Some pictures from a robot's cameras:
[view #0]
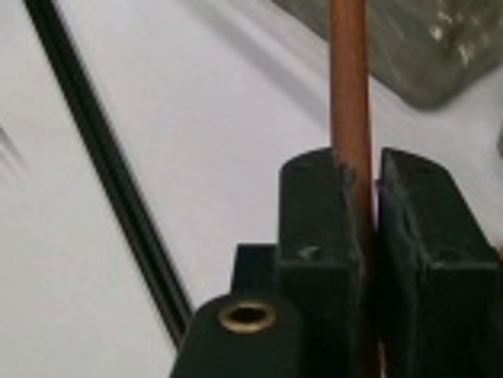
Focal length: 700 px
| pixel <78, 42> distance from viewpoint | 0.304 metres. |
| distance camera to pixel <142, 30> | 0.302 metres. |
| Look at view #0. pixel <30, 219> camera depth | 0.252 metres. |
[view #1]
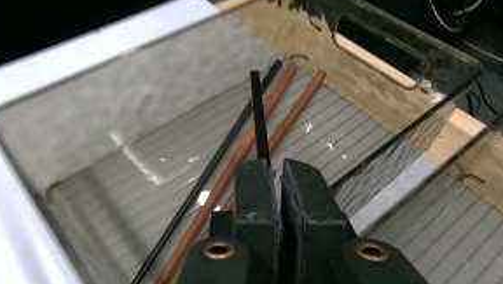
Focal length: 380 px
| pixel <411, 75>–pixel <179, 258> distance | 0.212 metres. |
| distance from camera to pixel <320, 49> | 0.347 metres. |
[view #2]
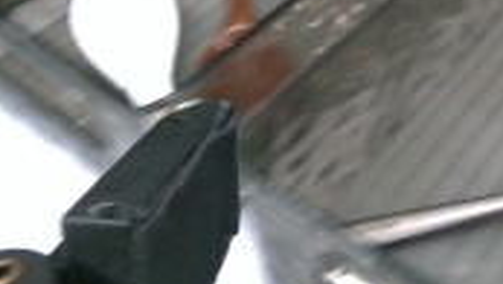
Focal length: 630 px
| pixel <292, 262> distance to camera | 0.189 metres. |
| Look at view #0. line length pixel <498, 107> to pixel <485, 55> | 0.019 metres. |
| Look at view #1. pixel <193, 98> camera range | 0.306 metres. |
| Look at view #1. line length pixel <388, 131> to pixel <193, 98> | 0.158 metres. |
